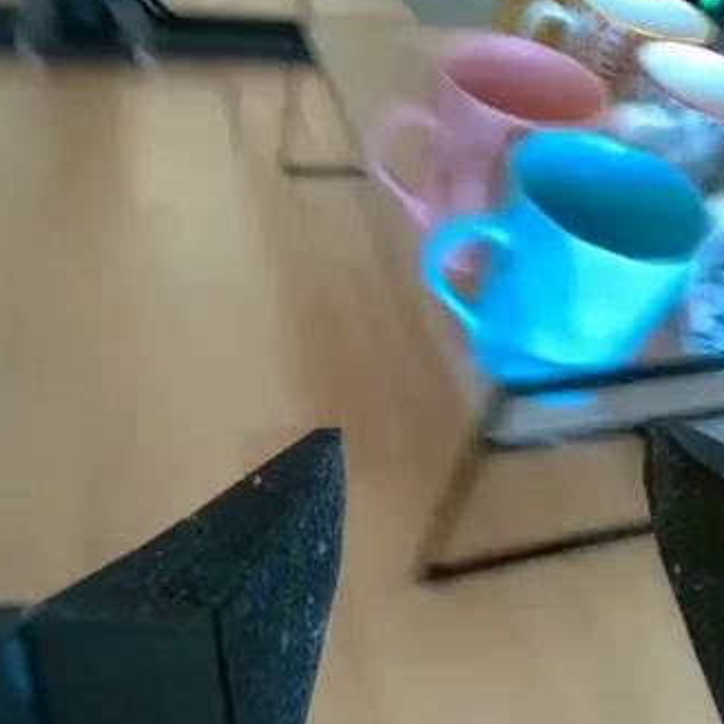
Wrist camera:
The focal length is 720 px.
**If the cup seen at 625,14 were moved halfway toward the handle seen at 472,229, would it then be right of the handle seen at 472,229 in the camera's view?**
yes

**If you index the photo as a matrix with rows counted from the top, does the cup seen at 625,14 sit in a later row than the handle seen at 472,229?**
no

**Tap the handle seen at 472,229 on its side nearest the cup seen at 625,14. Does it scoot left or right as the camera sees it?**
left

